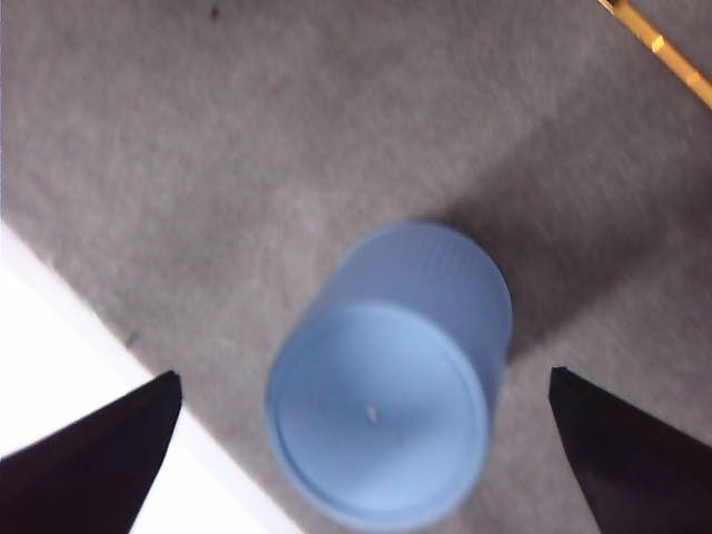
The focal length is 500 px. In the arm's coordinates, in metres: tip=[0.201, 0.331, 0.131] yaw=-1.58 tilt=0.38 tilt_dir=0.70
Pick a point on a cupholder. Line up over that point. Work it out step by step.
Cupholder: pixel (384, 401)
Spot straight below the gripper: (369, 385)
Gap right in the image ≈ 0.005 m
Gap up in the image ≈ -0.001 m
Image right, in the arm's axes = (cos(yaw), sin(yaw)) = (cos(-1.58), sin(-1.58)) = (-0.009, -1.000)
Image up, in the arm's axes = (-sin(yaw), cos(yaw)) = (1.000, -0.009)
Move = gap right × image right + gap up × image up = 0.005 × (-0.009, -1.000) + (-0.001) × (1.000, -0.009) = (-0.001, -0.005) m
New position = tip + move = (0.201, 0.331) + (-0.001, -0.005) = (0.200, 0.326) m
Length of the move = √((-0.001)² + (-0.005)²) = 0.005 m
Lined up already (within 0.02 m)? 0.005 < 0.02, so yes
